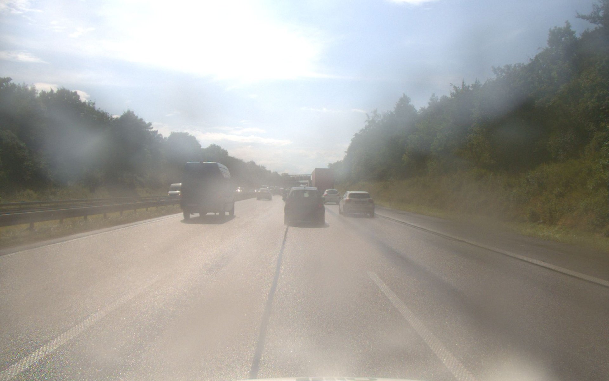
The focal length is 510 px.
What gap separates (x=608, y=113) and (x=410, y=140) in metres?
44.7

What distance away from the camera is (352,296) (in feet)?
24.1

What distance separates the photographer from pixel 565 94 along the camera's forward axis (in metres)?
32.4

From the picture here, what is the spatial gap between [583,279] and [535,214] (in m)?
17.2

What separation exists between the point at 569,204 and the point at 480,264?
48.2ft

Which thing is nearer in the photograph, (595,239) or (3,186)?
(595,239)

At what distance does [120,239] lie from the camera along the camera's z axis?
14.5 meters

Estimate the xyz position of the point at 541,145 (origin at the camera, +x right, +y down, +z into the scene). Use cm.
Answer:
(1438, -245, 3173)

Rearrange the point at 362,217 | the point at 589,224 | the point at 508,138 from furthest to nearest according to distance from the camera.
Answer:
the point at 508,138, the point at 362,217, the point at 589,224

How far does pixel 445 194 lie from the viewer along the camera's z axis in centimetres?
4238

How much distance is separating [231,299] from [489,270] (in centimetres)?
526

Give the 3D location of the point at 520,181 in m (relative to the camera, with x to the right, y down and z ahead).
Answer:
(12.23, -0.35, 29.72)

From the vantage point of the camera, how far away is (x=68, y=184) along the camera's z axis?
75523mm

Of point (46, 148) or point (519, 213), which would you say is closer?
point (519, 213)

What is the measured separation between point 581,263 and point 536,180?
1835 centimetres

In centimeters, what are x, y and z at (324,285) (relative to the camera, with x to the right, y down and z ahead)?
(24, 147, 807)

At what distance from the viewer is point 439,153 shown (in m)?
61.6

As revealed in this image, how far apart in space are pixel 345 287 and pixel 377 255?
4.09 metres

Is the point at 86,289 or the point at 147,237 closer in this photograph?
the point at 86,289

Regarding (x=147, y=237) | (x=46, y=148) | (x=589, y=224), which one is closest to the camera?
(x=147, y=237)

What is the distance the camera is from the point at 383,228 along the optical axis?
19831 millimetres

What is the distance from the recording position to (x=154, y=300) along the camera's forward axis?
6850 millimetres

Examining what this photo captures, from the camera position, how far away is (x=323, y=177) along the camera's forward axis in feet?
222
